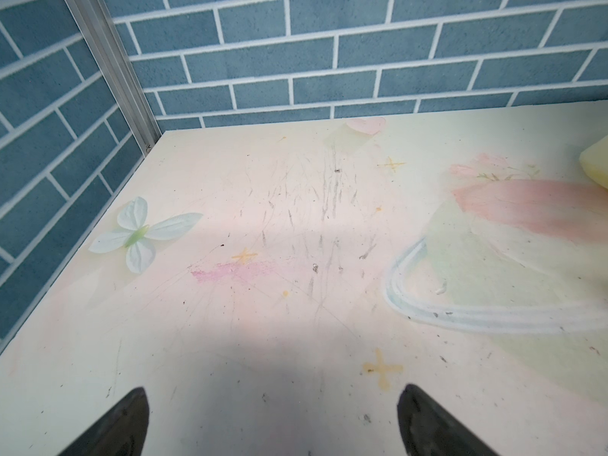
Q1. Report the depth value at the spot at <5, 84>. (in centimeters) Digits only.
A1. 23.4

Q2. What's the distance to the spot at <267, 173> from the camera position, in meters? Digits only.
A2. 0.306

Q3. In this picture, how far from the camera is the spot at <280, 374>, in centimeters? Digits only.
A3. 16.1

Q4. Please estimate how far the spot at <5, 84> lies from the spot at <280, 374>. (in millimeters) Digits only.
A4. 372

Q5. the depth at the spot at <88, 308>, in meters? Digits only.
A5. 0.190

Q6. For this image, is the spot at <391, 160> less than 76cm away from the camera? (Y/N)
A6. Y

